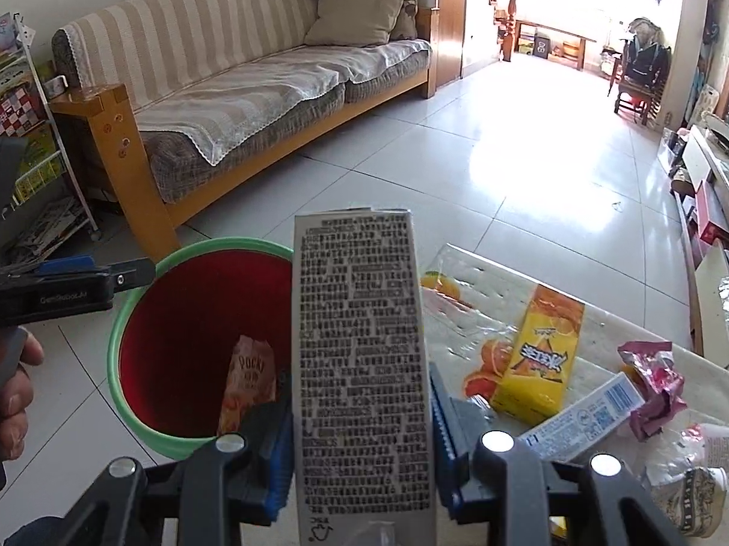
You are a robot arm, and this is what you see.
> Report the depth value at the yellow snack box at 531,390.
26.0 cm
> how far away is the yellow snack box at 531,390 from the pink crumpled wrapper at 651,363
16.8 cm
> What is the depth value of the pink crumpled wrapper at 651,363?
28.9 cm
